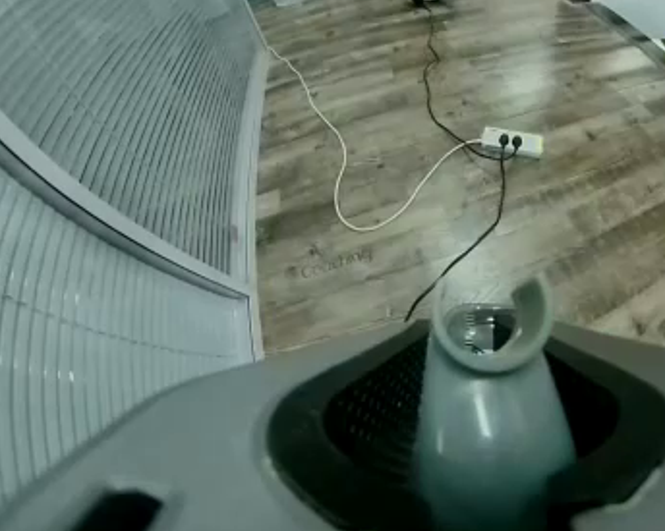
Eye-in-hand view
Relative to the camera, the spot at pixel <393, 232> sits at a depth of 33.3 inches.
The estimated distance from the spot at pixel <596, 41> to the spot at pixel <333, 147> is 56.0 inches.
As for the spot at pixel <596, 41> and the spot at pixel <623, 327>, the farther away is the spot at pixel <596, 41>.
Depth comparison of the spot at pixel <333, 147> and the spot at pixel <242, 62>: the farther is the spot at pixel <242, 62>.
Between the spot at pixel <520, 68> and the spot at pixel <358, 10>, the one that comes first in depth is the spot at pixel <520, 68>.
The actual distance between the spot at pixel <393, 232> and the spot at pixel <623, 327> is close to 27.2 inches.
